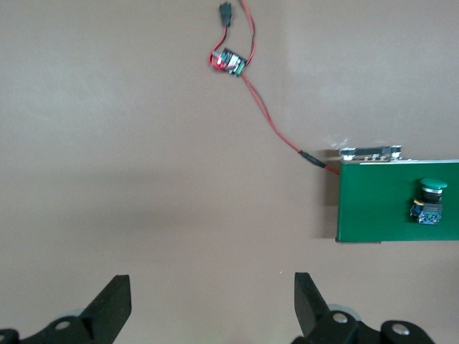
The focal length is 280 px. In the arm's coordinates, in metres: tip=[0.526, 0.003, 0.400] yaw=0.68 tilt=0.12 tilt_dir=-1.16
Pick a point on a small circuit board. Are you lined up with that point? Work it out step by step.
Small circuit board: pixel (230, 62)
Where the gripper would land: (233, 164)
Offset right in the image ≈ -0.001 m
Offset up in the image ≈ 0.195 m
Image right, in the arm's axes = (cos(yaw), sin(yaw)) = (cos(0.68), sin(0.68)) = (0.778, 0.629)
Image up, in the arm's axes = (-sin(yaw), cos(yaw)) = (-0.629, 0.778)
Move = offset right × image right + offset up × image up = -0.001 × (0.778, 0.629) + 0.195 × (-0.629, 0.778) = (-0.123, 0.151) m
Goal = tip + move = (0.526, 0.003) + (-0.123, 0.151) = (0.403, 0.154) m
Length of the move = √((-0.123)² + 0.151²) = 0.195 m
Lined up (within 0.02 m)? 0.195 ≥ 0.02, so no
